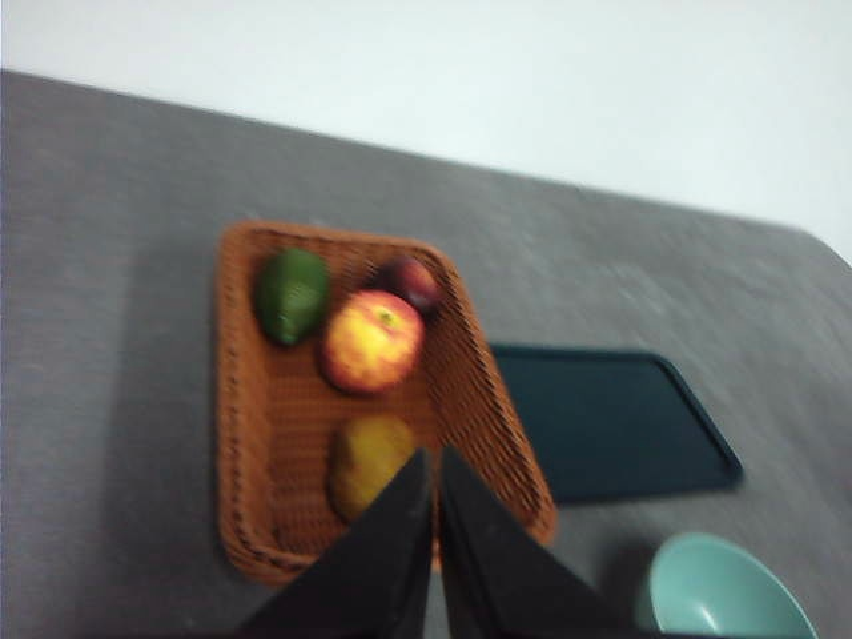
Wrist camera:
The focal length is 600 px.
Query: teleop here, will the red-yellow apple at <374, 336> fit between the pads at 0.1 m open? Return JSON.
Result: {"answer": true}
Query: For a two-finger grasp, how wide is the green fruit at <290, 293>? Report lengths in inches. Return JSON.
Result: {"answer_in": 2.0}
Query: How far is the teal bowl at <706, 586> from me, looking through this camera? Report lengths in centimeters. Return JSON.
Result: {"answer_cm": 42.3}
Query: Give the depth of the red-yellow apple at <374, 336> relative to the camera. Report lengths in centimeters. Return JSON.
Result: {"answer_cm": 41.0}
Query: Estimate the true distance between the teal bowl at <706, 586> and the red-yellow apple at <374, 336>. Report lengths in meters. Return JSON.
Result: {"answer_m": 0.289}
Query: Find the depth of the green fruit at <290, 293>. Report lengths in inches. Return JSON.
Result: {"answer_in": 17.1}
